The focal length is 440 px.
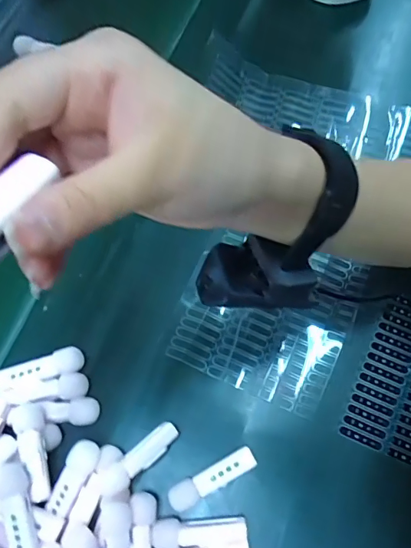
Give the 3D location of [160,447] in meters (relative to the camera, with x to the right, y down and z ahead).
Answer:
(-0.031, 0.124, 0.297)

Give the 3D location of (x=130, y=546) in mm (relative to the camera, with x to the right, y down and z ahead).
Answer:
(-48, 178, 267)

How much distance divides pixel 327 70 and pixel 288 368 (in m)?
0.402

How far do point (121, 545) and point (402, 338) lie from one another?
0.838 feet

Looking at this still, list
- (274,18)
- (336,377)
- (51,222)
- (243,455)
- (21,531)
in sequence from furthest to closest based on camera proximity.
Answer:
(274,18)
(336,377)
(243,455)
(21,531)
(51,222)

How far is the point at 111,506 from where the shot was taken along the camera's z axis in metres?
0.271

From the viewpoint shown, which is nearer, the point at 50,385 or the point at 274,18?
the point at 50,385

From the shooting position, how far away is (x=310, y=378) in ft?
1.070

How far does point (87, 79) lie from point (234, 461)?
9.79 inches

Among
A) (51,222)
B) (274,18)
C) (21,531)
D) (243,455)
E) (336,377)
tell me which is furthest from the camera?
(274,18)

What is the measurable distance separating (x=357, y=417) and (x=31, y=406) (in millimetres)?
237

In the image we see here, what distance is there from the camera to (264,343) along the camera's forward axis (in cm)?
33.9

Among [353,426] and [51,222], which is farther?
[353,426]

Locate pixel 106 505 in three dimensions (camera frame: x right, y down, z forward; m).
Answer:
(-0.064, 0.152, 0.271)

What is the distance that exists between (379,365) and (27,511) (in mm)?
268

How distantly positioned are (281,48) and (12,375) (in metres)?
0.469

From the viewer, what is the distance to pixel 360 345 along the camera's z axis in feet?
1.110

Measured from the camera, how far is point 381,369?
1.084ft

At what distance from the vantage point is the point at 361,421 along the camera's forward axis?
315 millimetres

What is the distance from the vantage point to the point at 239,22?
54.4 centimetres

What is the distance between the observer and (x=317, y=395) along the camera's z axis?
1.045ft

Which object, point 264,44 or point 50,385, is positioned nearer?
point 50,385

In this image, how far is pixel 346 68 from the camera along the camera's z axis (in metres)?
0.564
